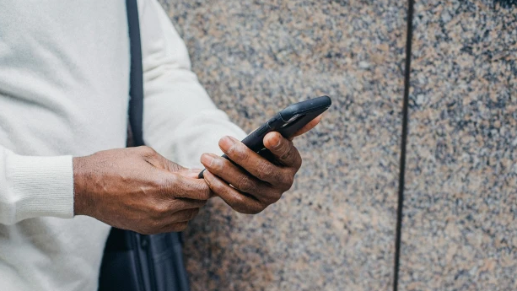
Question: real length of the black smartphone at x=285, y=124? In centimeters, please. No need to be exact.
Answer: around 14 centimeters

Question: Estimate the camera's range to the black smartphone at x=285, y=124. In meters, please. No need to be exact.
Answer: around 0.74 meters

